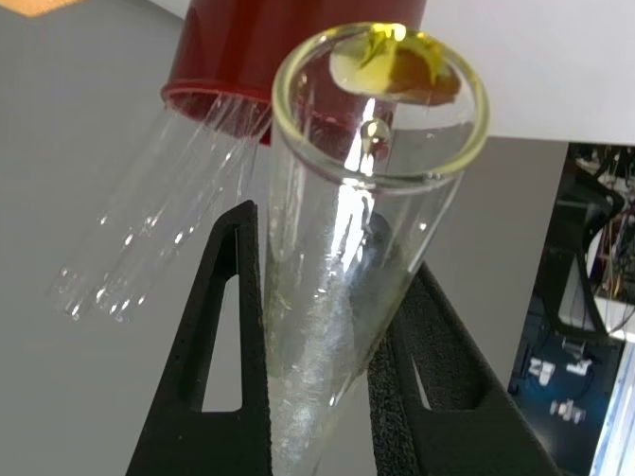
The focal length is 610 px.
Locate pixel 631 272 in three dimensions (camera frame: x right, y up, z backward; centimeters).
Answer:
(119.4, -13.2, -245.7)

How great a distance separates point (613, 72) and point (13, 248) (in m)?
0.35

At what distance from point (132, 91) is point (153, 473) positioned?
1.169 feet

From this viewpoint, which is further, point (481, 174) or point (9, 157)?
point (481, 174)

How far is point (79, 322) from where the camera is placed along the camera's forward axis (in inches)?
15.52

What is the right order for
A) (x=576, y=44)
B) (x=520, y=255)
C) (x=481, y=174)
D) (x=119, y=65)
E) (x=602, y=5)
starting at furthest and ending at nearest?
(x=520, y=255) → (x=481, y=174) → (x=119, y=65) → (x=576, y=44) → (x=602, y=5)

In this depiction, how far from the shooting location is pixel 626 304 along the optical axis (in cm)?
246.6

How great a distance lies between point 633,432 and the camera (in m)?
2.63

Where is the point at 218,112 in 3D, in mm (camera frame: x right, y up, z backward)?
(-35, 44, -210)

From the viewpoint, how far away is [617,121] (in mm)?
402

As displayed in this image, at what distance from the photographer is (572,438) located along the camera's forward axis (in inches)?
108.60

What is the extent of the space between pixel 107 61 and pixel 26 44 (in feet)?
0.17

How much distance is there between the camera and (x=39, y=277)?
14.47 inches

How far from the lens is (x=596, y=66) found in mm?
329

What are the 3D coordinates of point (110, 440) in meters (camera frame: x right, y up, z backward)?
(-0.150, -0.147, -0.427)

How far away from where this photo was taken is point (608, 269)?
2.49 meters

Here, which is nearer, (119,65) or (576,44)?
(576,44)

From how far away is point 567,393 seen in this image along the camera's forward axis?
277.3 cm

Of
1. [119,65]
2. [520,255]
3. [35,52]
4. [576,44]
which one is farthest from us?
[520,255]

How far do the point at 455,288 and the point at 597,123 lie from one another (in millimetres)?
358

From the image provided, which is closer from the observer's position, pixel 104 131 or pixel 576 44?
pixel 576 44

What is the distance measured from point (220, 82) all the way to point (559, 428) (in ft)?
9.71

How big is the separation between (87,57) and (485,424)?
35.3 centimetres
